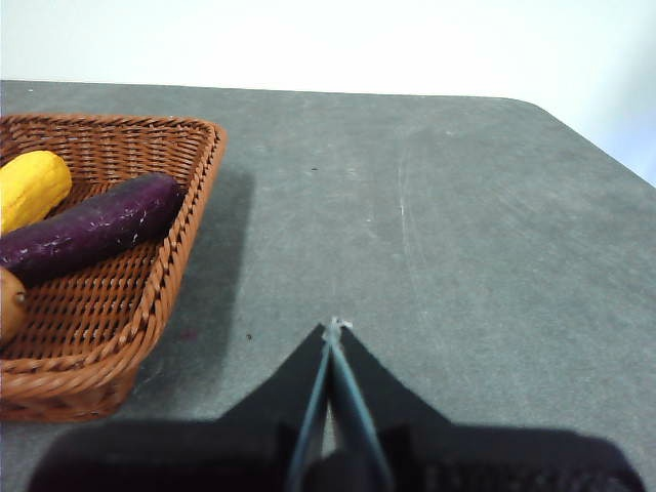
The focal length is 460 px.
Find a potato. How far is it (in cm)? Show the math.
Location: (9, 302)
Endpoints: (12, 275), (12, 336)
Apparent size = 336 − 275 = 61 px
Actual size ≈ 3.0 cm
Depth = focal length × actual size / apparent size = 460 × 3.0 / 61 = 22.6 cm
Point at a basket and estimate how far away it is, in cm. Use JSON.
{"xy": [154, 277], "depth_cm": 22.5}
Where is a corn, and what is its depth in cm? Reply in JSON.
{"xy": [31, 187], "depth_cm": 32.3}
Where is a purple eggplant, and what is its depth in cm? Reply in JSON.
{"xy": [91, 226], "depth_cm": 29.0}
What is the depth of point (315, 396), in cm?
9.1
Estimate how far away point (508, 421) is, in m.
0.24
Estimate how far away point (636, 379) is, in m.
0.28
